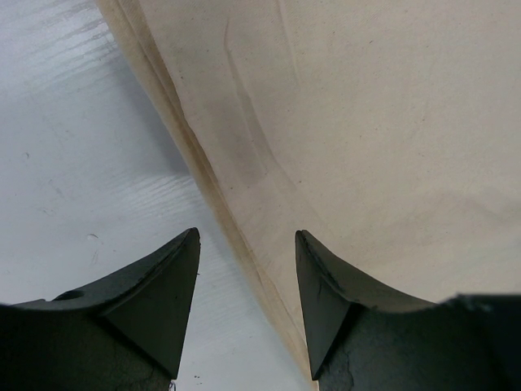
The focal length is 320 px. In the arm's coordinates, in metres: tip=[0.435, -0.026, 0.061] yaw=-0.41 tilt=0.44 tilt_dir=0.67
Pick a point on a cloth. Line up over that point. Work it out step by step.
Cloth: pixel (353, 122)
Going straight down, the gripper lands at: (235, 194)
Gap right in the picture ≈ 0.068 m
Gap up in the picture ≈ 0.038 m
Picture right, in the arm's axes = (cos(yaw), sin(yaw)) = (cos(-0.41), sin(-0.41)) = (0.917, -0.399)
Picture up, in the arm's axes = (-sin(yaw), cos(yaw)) = (0.399, 0.917)
Move = gap right · picture right + gap up · picture up = 0.068 · (0.917, -0.399) + 0.038 · (0.399, 0.917) = (0.078, 0.008) m
New position = tip + move = (0.435, -0.026) + (0.078, 0.008) = (0.513, -0.018) m
Distance to move = √(0.078² + 0.008²) = 0.078 m
Lined up to begin with (within 0.02 m)? 0.078 ≥ 0.02, so no
